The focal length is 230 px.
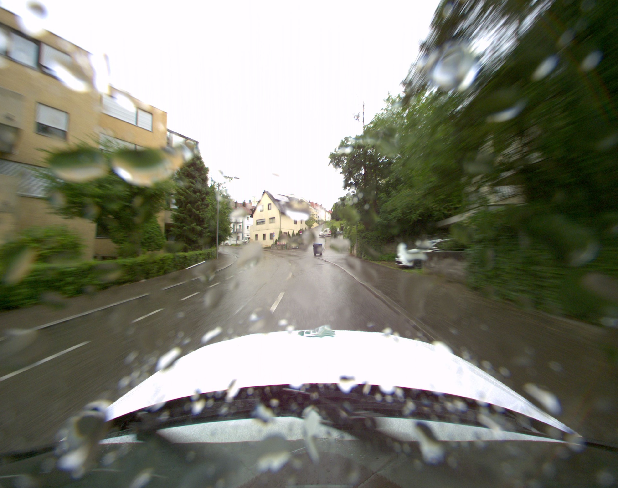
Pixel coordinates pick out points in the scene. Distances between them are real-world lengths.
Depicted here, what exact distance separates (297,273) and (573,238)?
9.74m

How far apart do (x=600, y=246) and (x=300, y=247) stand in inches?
1551

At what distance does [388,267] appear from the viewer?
42.0ft

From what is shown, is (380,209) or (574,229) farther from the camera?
(380,209)

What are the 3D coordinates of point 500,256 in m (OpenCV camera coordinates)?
(4.40, 0.32, 5.43)

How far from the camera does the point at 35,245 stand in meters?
6.80

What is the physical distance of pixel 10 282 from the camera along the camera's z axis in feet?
17.7

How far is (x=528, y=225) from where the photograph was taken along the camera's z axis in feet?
16.0

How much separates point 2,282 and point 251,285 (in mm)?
5985

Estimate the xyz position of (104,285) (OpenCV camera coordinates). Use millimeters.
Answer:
(-7194, 1457, 7958)

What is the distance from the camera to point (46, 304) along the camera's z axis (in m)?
6.11

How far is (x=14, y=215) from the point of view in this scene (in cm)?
756

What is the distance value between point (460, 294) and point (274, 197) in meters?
43.8

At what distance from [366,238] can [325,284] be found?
1144 centimetres

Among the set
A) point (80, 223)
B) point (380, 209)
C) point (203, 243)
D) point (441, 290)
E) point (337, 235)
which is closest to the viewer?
point (441, 290)

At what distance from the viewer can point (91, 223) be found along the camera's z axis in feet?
31.8

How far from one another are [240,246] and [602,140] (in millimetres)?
55308

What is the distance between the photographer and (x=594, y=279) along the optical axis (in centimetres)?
366

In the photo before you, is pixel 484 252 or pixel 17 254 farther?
pixel 17 254

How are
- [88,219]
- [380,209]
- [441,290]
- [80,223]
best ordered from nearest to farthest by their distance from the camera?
[441,290], [88,219], [80,223], [380,209]

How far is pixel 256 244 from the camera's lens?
49.5 m

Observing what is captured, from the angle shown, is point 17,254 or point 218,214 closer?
point 17,254

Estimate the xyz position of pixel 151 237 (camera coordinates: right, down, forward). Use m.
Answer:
(-9.88, -0.29, 14.09)
